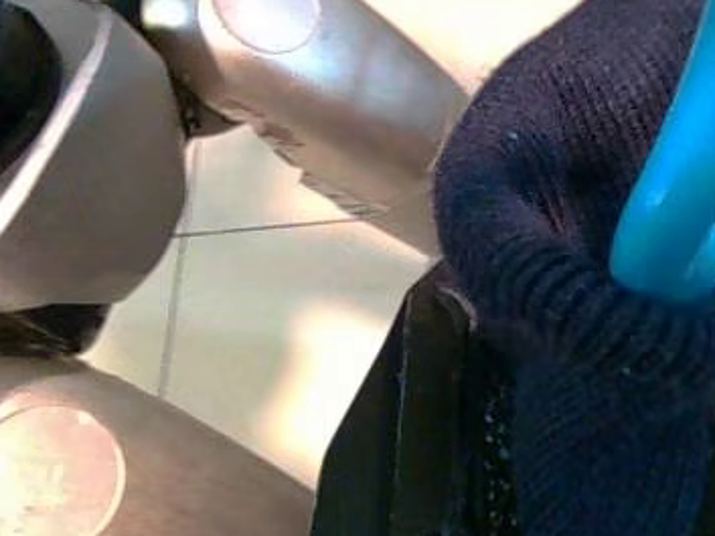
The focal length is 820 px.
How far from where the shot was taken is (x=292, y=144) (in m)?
0.39

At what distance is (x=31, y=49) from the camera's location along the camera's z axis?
0.939ft

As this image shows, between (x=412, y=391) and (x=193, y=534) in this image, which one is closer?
(x=412, y=391)

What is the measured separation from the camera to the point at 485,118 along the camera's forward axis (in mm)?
82

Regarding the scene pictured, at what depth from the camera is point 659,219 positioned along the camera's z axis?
2.38 inches

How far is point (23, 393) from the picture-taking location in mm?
306

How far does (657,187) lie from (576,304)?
1.1 centimetres

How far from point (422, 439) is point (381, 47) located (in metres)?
0.33

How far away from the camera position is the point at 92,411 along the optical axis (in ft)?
1.02

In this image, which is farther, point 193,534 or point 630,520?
point 193,534

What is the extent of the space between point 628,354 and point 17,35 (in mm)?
272

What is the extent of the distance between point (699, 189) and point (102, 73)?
0.28 metres

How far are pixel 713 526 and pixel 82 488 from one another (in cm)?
27.3

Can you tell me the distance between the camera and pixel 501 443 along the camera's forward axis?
0.07m

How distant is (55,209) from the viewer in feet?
0.98

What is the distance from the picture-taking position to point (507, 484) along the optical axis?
0.07m

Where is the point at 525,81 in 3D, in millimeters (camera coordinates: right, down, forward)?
(17, -19, 83)

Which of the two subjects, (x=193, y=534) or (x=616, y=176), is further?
(x=193, y=534)

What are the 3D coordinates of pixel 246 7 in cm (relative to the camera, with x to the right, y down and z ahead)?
(-4.8, -11.2, 34.9)

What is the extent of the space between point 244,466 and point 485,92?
0.937 feet

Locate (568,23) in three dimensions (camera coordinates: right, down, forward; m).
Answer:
(0.023, -0.027, 0.086)
